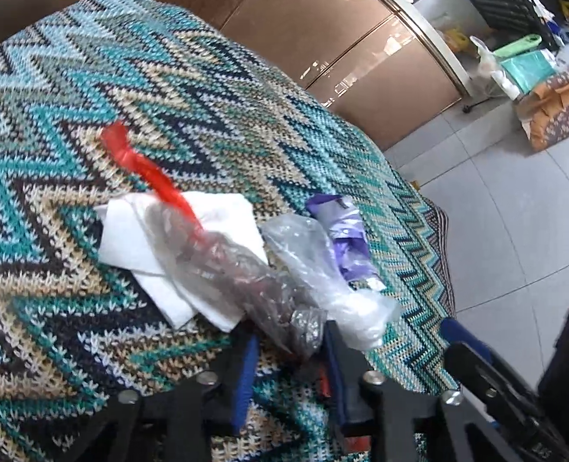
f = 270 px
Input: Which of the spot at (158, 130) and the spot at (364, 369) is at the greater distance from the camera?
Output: The spot at (158, 130).
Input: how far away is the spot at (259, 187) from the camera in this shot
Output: 6.6 inches.
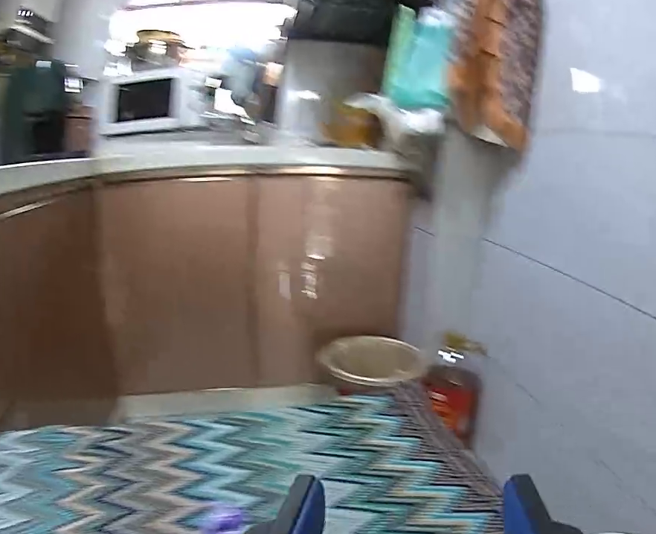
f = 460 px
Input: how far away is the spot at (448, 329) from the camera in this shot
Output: 48.9 inches.
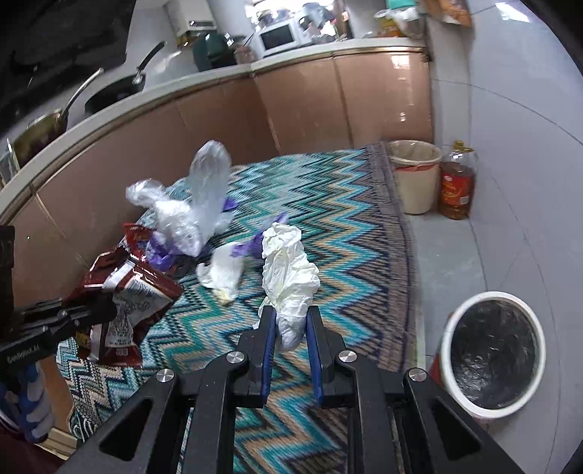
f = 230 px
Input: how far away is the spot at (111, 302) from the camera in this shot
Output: 4.5 inches.
